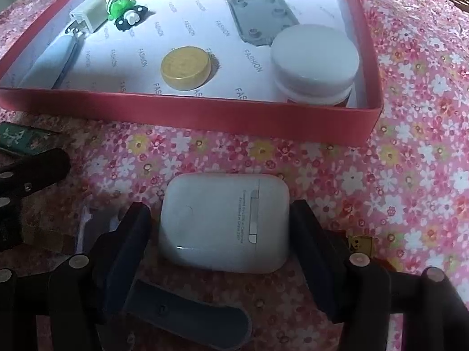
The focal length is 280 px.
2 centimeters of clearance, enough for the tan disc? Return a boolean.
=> false
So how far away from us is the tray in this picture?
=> approximately 18.3 centimeters
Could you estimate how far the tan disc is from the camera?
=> approximately 16.4 centimeters
